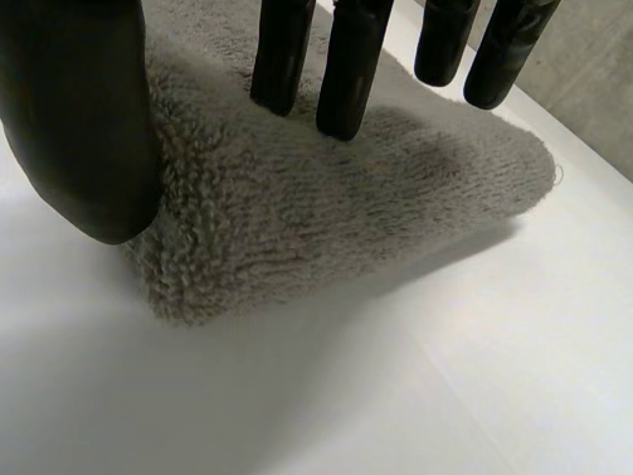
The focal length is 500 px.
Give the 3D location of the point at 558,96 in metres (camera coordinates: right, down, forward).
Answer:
(0.306, -0.180, 0.634)

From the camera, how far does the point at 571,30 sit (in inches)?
24.13

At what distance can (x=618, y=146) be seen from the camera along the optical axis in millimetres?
598

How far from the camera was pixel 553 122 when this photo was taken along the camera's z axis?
612 millimetres

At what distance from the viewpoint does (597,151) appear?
61.4 centimetres

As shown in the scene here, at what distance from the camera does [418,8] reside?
71.2 cm

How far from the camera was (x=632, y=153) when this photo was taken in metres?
0.59

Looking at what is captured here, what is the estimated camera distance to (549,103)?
64.1 centimetres

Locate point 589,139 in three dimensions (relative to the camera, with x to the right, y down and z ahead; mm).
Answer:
(336, -121, 618)

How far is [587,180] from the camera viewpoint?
484 mm

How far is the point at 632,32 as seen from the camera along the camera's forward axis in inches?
22.57
